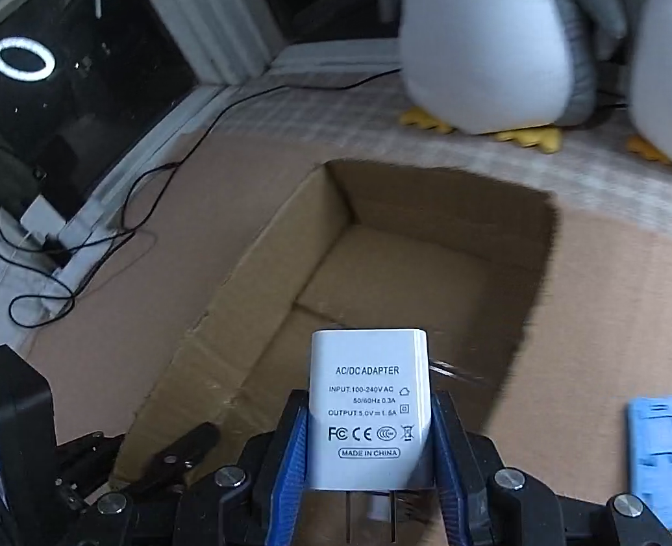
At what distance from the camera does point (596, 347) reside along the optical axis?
0.20 metres

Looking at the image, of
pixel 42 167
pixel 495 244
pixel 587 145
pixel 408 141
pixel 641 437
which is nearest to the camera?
pixel 641 437

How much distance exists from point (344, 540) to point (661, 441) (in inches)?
7.15

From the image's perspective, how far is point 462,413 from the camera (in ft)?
0.65

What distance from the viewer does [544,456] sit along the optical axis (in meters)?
0.17

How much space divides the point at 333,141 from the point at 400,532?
0.35 metres

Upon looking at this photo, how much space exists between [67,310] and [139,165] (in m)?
0.24

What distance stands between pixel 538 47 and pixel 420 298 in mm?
209

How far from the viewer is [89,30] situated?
42.2cm

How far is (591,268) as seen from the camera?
22.4cm

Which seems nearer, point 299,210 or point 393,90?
point 299,210

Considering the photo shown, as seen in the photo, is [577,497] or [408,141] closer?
[577,497]

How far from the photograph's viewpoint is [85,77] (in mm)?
451

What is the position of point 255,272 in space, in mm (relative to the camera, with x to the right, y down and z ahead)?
(-52, -1, 256)

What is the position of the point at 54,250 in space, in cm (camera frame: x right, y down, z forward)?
(-35.4, -3.3, 41.1)

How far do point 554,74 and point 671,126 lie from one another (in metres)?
0.10

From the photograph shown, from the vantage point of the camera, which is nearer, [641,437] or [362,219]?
[641,437]

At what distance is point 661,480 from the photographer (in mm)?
134

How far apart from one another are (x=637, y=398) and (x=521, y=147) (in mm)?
228

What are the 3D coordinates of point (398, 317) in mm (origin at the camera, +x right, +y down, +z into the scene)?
(39, 28, 248)

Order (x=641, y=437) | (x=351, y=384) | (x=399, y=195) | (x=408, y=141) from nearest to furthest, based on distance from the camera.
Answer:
(x=351, y=384) < (x=641, y=437) < (x=399, y=195) < (x=408, y=141)

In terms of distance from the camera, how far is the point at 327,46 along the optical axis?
0.52 metres

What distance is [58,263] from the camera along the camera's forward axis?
16.48 inches
